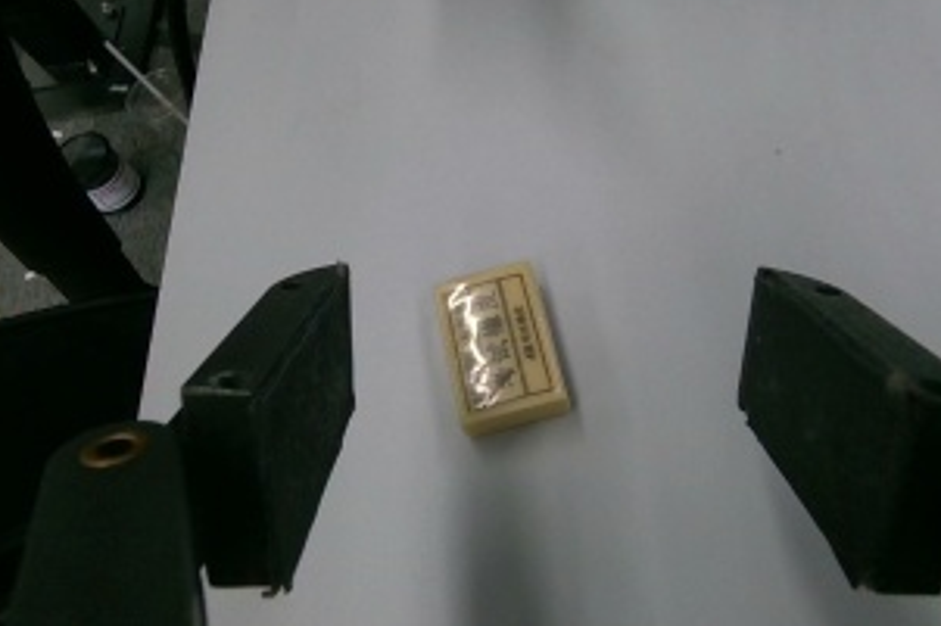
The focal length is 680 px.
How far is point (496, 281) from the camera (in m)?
0.15
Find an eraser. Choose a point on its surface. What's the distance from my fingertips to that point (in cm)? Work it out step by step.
Where the fingertips would meet: pixel (535, 300), depth ≈ 11.2 cm
Eraser: pixel (503, 347), depth ≈ 14.2 cm
Forward = object depth − fingertip depth = 14.2 − 11.2 = 3.0 cm
Right of the fingertips ≈ -0.4 cm
Down from the fingertips ≈ 1.1 cm
Distance = √(forward² + right² + down²) = √(3.0² + (-0.4)² + 1.1²) = 3.2 cm
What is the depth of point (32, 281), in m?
1.04
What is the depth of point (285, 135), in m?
0.20
